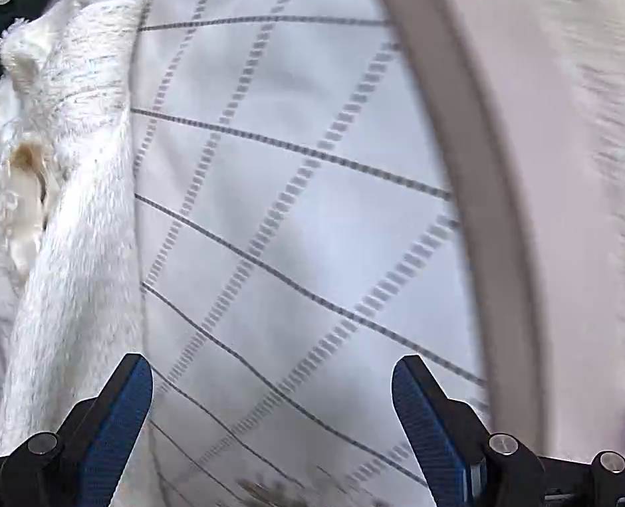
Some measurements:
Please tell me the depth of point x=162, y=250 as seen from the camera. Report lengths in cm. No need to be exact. About 24cm.
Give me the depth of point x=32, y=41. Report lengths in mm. 266mm.
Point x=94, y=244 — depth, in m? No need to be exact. It's roughly 0.22m from the lens.
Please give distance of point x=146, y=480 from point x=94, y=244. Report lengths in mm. About 200mm.
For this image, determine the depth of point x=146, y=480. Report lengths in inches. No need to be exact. Its depth is about 11in.
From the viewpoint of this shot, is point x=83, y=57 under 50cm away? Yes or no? Yes.
